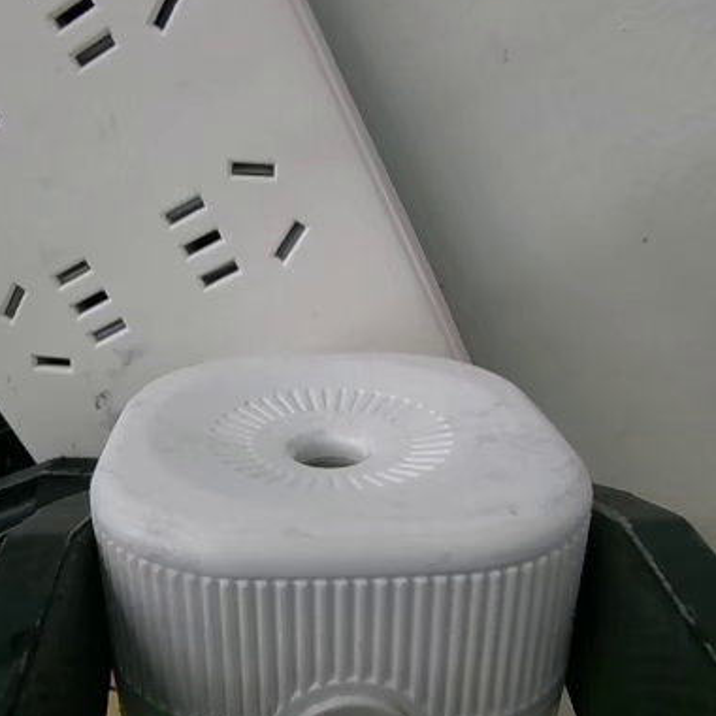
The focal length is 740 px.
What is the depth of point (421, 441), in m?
0.090
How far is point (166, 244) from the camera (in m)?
0.142
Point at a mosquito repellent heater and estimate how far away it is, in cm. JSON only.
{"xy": [338, 551], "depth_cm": 6.7}
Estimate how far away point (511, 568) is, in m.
0.069
